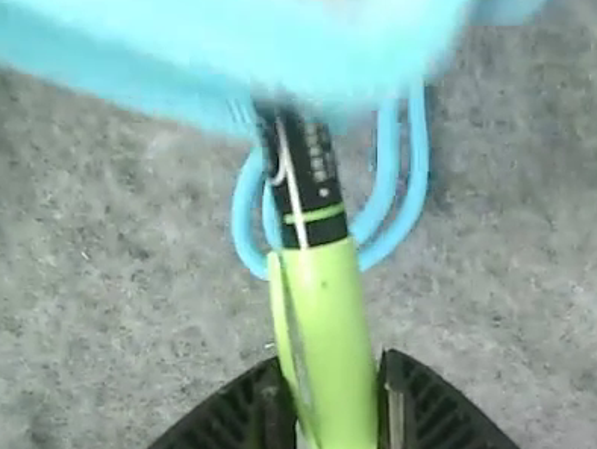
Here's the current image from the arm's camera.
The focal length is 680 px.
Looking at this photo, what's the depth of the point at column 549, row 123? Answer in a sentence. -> The camera sees the point at column 549, row 123 at a depth of 19 cm.
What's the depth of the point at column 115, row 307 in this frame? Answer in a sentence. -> The depth of the point at column 115, row 307 is 23 cm.
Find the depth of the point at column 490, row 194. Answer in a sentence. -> From the viewpoint of this photo, the point at column 490, row 194 is 20 cm away.
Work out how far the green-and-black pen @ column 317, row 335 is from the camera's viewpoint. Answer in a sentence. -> The camera is separated from the green-and-black pen @ column 317, row 335 by 11 cm.
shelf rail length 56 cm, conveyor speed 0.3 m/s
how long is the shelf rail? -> 56 cm
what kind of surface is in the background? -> Mottled grey, looks like carpet or stone
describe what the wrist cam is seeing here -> A gripper holds a marker or pen by its lime green end, with a blurry light blue object and blue loops behind it over a mottled grey surface.
